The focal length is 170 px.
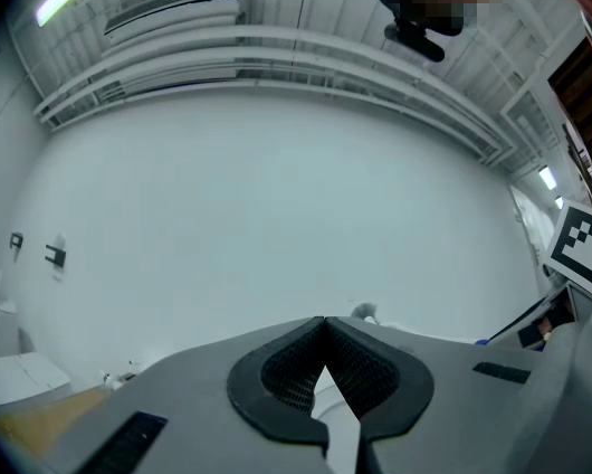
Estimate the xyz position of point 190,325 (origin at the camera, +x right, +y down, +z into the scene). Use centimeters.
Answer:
(-40.9, 33.5, 56.2)

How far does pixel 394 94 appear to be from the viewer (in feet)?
3.355

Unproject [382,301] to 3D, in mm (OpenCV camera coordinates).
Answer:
(372, 285, 651)

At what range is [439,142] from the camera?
46.86 inches

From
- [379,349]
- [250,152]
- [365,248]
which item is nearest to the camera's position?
[379,349]

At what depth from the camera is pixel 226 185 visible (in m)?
0.786

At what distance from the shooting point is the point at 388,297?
0.658m

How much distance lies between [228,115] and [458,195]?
1.800 m

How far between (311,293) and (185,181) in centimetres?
80.6

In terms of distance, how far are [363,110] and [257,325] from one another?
1690 millimetres

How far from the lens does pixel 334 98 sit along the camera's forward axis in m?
1.165

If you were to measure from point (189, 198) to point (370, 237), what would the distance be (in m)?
0.884

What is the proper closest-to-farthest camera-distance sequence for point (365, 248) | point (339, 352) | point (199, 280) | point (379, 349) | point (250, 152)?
point (379, 349) → point (339, 352) → point (199, 280) → point (365, 248) → point (250, 152)

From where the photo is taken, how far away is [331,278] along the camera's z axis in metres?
0.674

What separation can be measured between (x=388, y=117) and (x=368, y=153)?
2.193ft

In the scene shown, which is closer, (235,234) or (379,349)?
(379,349)

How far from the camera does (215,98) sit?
1.048 m

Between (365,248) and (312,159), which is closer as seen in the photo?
(365,248)

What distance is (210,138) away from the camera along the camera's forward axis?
0.893m

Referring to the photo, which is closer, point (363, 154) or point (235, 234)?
point (235, 234)

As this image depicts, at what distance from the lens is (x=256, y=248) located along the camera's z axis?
0.693 m

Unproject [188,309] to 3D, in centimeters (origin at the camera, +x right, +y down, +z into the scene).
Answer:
(-42.2, 27.6, 58.3)

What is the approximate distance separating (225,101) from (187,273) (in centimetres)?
123.6
